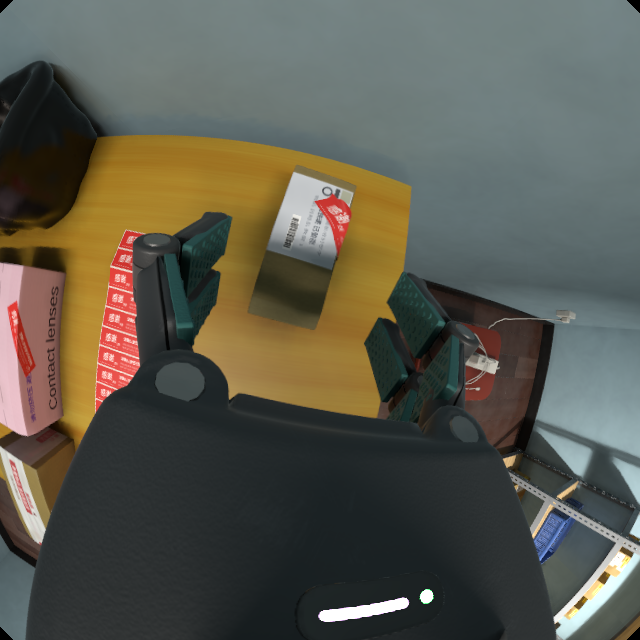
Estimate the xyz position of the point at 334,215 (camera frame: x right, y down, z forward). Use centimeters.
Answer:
(1.2, -8.8, 21.4)

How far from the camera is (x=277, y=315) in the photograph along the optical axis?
0.682 ft

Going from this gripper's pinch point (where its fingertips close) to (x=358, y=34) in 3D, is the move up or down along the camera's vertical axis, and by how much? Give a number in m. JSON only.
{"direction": "up", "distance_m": 0.225}

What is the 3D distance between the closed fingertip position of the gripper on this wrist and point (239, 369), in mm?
201

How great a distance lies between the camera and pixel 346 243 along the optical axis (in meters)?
0.32

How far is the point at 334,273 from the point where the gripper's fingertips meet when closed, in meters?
0.19

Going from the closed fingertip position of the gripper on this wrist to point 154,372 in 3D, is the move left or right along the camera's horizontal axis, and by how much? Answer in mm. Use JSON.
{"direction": "left", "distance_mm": 19}

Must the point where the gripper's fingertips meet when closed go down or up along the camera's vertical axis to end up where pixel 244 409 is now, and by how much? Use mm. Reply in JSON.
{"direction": "down", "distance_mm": 26}

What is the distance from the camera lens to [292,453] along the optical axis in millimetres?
32

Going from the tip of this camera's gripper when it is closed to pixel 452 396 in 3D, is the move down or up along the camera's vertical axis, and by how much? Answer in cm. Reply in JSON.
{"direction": "down", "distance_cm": 3.3}

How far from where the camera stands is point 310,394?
1.037 ft

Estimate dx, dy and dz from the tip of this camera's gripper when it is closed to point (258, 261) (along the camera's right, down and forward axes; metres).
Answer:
(-0.063, -0.055, 0.167)

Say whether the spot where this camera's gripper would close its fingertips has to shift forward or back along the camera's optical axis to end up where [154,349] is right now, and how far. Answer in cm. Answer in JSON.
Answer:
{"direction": "back", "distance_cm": 8.3}

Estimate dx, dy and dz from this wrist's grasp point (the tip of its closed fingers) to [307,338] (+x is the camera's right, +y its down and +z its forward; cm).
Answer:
(-0.8, 3.4, 18.4)

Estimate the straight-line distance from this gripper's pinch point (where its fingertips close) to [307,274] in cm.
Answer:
8.7

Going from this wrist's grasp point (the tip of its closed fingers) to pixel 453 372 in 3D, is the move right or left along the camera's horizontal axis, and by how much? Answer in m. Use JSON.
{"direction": "right", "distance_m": 0.045}

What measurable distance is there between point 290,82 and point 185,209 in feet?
0.62

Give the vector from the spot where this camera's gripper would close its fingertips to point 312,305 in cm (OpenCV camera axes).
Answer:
(0.1, 0.0, 8.5)

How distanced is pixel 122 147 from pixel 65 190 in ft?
0.33

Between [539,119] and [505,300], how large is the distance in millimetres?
1168
